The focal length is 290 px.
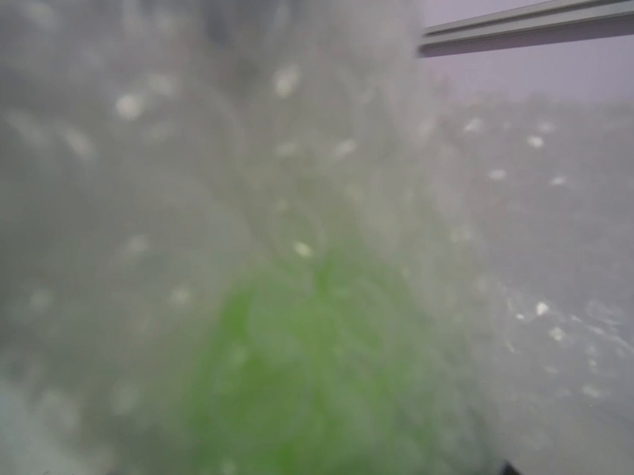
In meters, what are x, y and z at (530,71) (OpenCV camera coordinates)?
(0.345, -0.252, 0.470)

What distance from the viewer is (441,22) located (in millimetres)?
587

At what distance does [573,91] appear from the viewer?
426 millimetres

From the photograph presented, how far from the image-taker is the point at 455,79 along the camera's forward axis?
573 millimetres

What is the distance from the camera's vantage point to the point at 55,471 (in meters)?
0.21

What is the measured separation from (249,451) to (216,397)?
0.05 meters

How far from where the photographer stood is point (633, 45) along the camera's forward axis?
37.2 centimetres

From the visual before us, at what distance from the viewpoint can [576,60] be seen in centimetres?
42.1

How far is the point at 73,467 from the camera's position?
0.694 ft

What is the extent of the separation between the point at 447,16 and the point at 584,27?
0.805ft

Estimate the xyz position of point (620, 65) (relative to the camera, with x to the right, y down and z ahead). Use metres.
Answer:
(0.398, -0.211, 0.383)

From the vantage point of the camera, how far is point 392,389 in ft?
0.84

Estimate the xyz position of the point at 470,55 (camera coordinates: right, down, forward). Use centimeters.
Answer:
(29.2, -32.6, 55.0)

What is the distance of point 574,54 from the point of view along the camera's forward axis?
421mm
